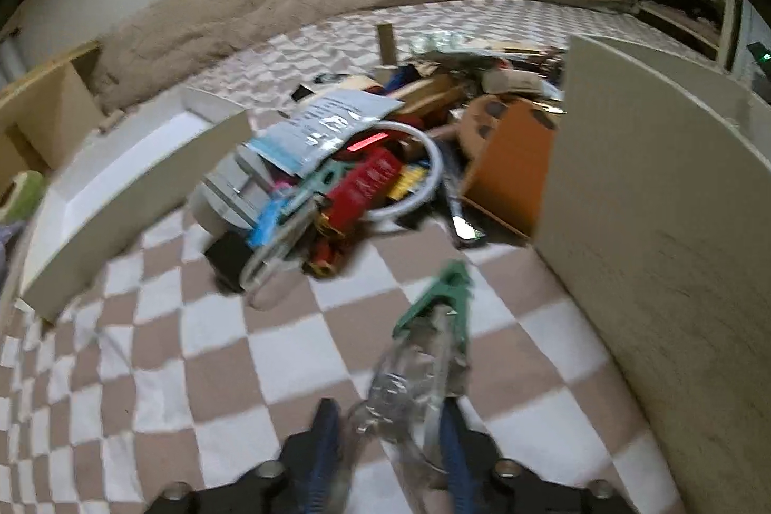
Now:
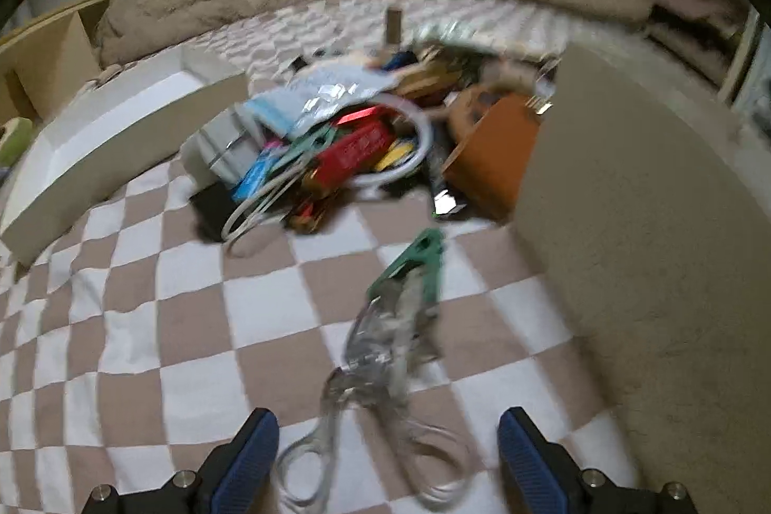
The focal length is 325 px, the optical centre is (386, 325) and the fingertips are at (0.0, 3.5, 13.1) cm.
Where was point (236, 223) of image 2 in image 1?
[254, 272]
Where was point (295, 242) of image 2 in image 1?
[316, 287]
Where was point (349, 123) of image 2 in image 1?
[357, 152]
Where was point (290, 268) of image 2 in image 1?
[314, 316]
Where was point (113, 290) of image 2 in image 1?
[139, 347]
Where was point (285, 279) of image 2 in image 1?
[310, 328]
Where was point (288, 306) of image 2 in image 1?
[315, 356]
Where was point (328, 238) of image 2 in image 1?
[349, 280]
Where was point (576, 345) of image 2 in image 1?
[610, 368]
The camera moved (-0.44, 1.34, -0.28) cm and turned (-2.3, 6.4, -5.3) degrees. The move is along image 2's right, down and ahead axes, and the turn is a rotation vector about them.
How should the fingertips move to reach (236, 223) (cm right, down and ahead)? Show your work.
In image 1: (254, 272)
Lens distortion: too large to triangulate
Depth: about 15.8 cm
Right of the camera: about -8.2 cm
Down from the camera: about -5.6 cm
Offset = (right, down, depth) - fingertips = (-8.2, -5.6, 15.8) - (0.0, 3.5, 13.1) = (-8.2, -9.1, 2.7) cm
Would closing now pinch that exact spot? no
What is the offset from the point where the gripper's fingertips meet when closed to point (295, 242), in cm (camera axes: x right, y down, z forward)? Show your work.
In image 1: (316, 287)
Lens distortion: too large to triangulate
Depth: about 16.2 cm
Right of the camera: about -4.8 cm
Down from the camera: about -4.4 cm
Offset = (right, down, depth) - fingertips = (-4.8, -4.4, 16.2) - (0.0, 3.5, 13.1) = (-4.8, -7.9, 3.1) cm
Would closing now pinch that exact spot? no
